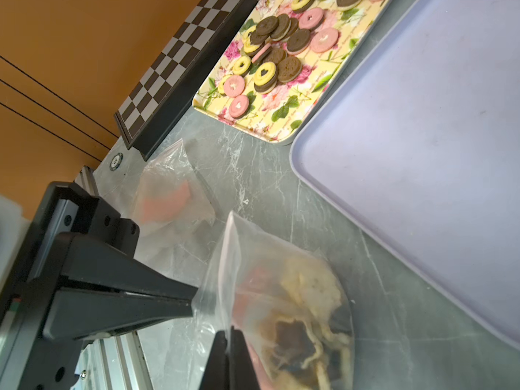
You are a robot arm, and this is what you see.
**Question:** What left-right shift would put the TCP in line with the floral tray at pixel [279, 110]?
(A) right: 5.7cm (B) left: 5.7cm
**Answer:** (A)

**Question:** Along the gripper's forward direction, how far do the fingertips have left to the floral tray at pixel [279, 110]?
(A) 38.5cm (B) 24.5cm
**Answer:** (B)

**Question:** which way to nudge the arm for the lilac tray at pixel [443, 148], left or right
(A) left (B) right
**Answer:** (B)

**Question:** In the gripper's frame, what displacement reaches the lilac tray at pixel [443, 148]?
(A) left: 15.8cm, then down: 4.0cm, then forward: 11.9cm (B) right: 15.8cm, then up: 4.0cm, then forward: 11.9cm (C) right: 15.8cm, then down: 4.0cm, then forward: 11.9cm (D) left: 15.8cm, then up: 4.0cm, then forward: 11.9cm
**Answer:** (B)

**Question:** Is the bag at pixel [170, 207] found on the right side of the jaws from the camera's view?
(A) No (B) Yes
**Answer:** (A)

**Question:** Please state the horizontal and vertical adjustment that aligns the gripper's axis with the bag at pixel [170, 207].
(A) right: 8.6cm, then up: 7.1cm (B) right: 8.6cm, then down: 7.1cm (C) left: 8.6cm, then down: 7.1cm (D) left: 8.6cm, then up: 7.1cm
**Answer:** (C)

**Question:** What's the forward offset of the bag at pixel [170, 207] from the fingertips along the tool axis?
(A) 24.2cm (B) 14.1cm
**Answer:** (A)

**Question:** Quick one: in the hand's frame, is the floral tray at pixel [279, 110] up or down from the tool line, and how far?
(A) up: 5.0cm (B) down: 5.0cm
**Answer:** (A)

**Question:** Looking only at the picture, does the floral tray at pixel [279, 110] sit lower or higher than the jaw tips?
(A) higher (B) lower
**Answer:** (A)

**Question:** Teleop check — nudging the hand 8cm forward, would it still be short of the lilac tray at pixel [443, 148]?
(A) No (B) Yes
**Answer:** (B)

